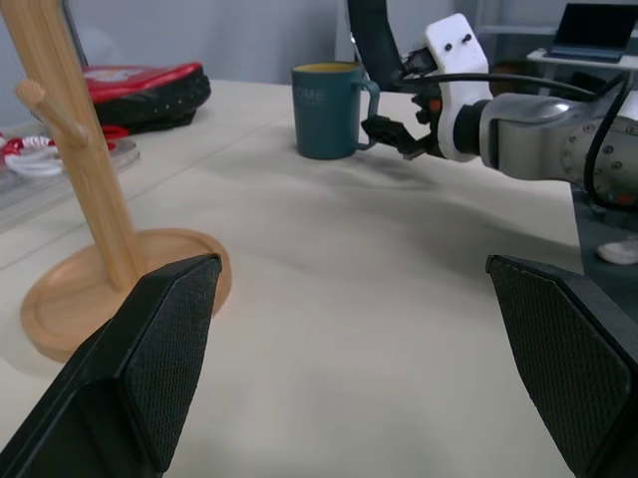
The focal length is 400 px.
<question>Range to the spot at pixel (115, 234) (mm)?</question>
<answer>226 mm</answer>
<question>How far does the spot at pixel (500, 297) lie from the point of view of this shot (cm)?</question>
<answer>9.5 cm</answer>
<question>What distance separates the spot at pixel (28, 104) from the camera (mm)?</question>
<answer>138 mm</answer>
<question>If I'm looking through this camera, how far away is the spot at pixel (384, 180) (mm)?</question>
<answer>400 mm</answer>
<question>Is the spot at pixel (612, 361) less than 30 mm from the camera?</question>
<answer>no</answer>
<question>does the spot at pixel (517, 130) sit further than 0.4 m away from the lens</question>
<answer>no</answer>
